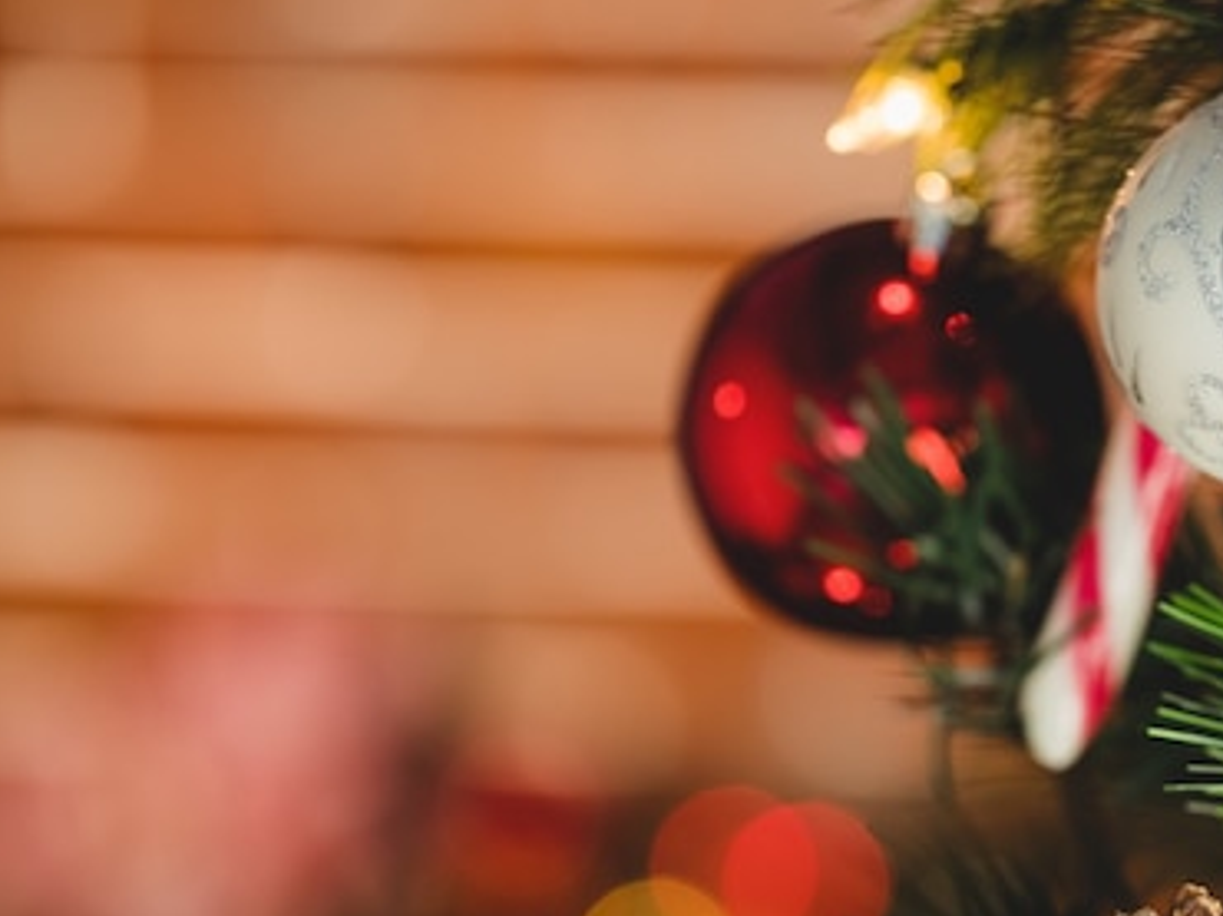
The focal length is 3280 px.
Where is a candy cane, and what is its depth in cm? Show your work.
Position in the image: (1102, 593)
Edge pixels: (1046, 765), (1155, 438)
Size in pixels = sqrt((1155 - 1046)**2 + (765 - 438)**2) = 345 px
Real size ~ 5.4 cm
Depth = focal length * real size / size in pixels = 3280 * 5.4 / 345 = 51.3 cm
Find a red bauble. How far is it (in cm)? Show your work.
Position in the image: (818, 408)
Edge pixels: (705, 520), (1062, 299)
Size in pixels = sqrt((1062 - 705)**2 + (520 - 299)**2) = 420 px
Real size ~ 7.4 cm
Depth = focal length * real size / size in pixels = 3280 * 7.4 / 420 = 57.8 cm
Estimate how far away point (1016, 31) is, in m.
0.516
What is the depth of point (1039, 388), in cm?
56.0
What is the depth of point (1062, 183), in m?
0.525
